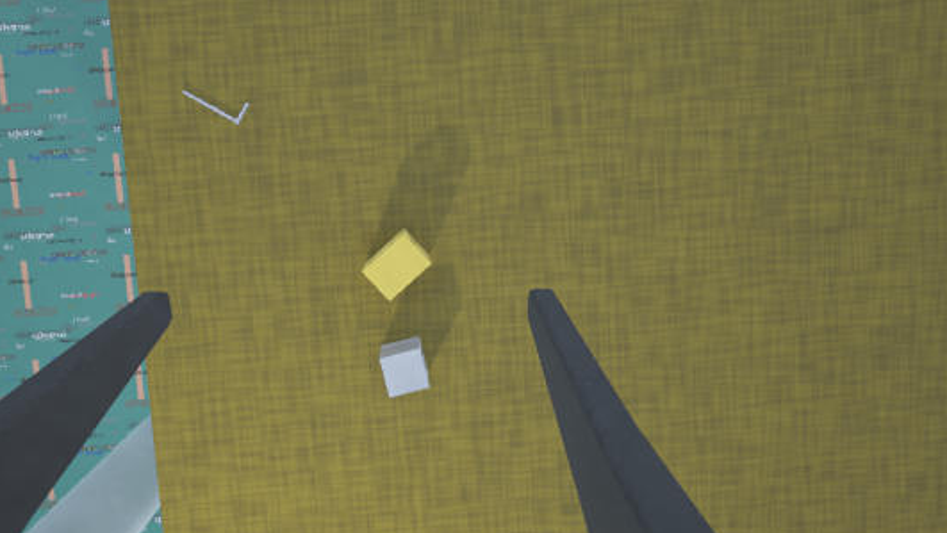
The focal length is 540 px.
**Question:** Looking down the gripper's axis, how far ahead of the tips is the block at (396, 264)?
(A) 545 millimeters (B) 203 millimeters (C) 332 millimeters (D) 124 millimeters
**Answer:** B

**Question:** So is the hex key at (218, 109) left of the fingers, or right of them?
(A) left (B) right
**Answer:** A

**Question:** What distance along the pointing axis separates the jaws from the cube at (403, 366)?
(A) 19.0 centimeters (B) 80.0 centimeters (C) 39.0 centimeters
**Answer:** A

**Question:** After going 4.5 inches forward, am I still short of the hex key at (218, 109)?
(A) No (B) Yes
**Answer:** B

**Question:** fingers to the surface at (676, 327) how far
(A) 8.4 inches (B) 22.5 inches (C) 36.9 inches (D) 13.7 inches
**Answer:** D

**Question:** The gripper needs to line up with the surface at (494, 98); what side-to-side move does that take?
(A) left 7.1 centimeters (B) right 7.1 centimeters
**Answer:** B

